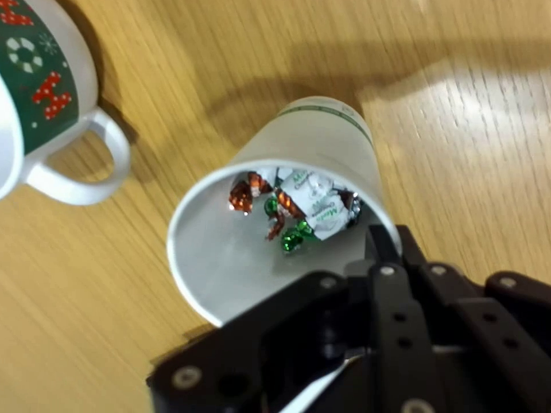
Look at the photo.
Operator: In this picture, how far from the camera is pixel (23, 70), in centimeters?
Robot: 20.3cm.
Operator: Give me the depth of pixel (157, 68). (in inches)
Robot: 10.6in.
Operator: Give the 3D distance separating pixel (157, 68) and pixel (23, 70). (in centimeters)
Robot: 8.1cm.
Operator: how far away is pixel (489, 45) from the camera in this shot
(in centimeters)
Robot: 21.5cm.
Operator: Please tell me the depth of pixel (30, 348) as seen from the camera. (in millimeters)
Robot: 456mm.
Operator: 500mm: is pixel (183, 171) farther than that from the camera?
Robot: Nope.
